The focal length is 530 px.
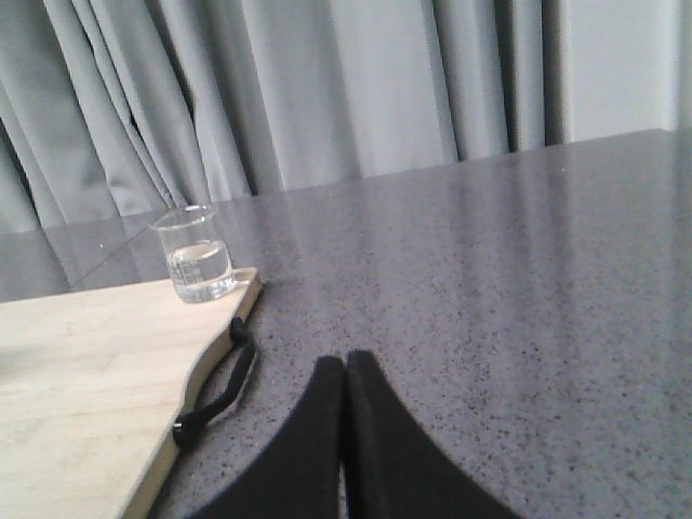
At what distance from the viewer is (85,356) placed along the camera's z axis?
0.34 m

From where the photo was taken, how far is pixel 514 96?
27.88 inches

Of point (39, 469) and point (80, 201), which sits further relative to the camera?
point (80, 201)

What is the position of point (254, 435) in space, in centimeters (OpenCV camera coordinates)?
(-4.7, 9.1, 25.9)

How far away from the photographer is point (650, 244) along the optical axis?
0.38 meters

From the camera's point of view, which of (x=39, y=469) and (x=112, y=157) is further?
(x=112, y=157)

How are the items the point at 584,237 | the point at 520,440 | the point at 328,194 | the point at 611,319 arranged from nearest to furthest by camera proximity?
1. the point at 520,440
2. the point at 611,319
3. the point at 584,237
4. the point at 328,194

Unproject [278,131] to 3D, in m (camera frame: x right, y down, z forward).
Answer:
(-0.098, -0.158, 0.720)

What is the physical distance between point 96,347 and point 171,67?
1.612 ft

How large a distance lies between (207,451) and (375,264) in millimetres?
221

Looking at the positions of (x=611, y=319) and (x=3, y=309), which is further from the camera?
(x=3, y=309)

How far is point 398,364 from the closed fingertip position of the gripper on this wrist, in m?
0.18

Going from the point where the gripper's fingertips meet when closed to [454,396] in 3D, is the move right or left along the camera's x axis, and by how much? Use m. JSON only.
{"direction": "right", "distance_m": 0.051}

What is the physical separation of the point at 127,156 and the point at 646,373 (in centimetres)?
68.3

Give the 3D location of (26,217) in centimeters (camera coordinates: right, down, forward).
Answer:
(-48.2, -4.5, 79.5)

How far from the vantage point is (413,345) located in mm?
312

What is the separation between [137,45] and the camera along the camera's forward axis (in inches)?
27.09

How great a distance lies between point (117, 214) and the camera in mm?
791

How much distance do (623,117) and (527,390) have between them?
1.872ft

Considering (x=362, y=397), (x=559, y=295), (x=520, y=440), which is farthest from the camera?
(x=559, y=295)

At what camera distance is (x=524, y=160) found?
671 mm

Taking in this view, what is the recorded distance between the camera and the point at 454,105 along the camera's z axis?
27.97 inches

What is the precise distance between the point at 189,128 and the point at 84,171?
16.9cm

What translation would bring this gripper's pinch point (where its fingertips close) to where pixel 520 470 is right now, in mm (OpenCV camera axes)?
(67, 57, 95)

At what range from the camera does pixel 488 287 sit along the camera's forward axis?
0.36 meters

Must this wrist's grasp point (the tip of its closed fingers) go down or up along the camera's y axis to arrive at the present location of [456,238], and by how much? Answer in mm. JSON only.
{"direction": "up", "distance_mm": 40}

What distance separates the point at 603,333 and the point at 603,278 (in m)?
0.07
